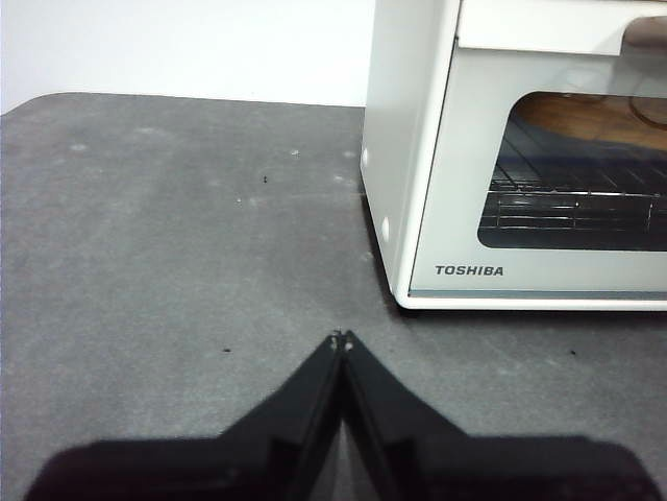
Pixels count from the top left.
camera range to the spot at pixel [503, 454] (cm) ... 5.4
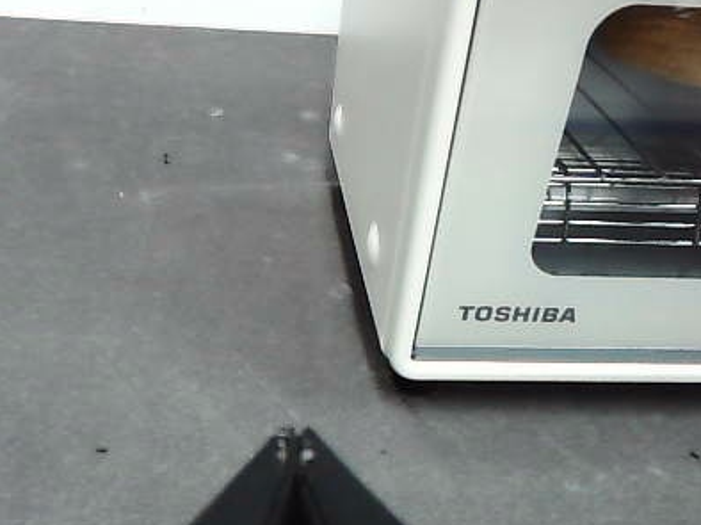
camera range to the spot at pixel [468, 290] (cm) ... 27.4
